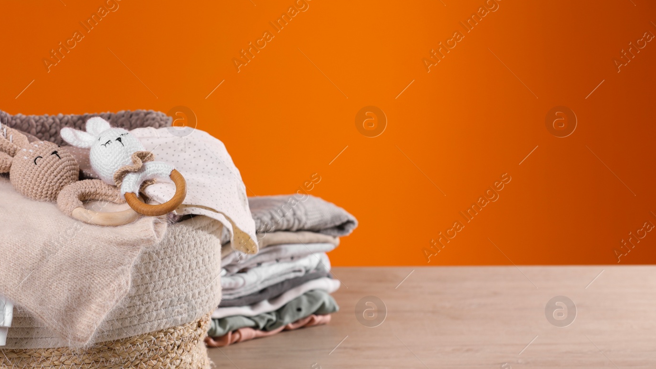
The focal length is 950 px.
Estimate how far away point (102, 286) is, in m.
0.627
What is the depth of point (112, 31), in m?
1.169
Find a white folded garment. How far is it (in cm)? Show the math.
Pixel: (279, 300)
Endpoints: (213, 318), (338, 280)
Span in pixels = sqrt((338 - 213)^2 + (318 - 280)^2) = 131 px
True span: about 12.7 cm
Depth = focal length * true span / span in pixels = 950 * 12.7 / 131 = 92.1 cm
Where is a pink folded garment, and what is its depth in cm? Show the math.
Pixel: (261, 333)
Endpoints: (206, 343), (331, 316)
Span in pixels = sqrt((331 - 206)^2 + (343 - 316)^2) = 128 px
True span: about 12.0 cm
Depth = focal length * true span / span in pixels = 950 * 12.0 / 128 = 89.1 cm
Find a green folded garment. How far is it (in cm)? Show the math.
Pixel: (279, 315)
Endpoints: (207, 332), (335, 301)
Span in pixels = sqrt((335 - 207)^2 + (332 - 301)^2) = 132 px
True span: about 12.8 cm
Depth = focal length * true span / span in pixels = 950 * 12.8 / 132 = 92.1 cm
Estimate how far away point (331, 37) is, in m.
1.231
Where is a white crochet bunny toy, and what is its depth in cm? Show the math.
Pixel: (123, 161)
Endpoints: (64, 127), (179, 202)
Span in pixels = sqrt((179 - 64)^2 + (202 - 127)^2) = 137 px
True span: about 9.9 cm
Depth = focal length * true span / span in pixels = 950 * 9.9 / 137 = 68.6 cm
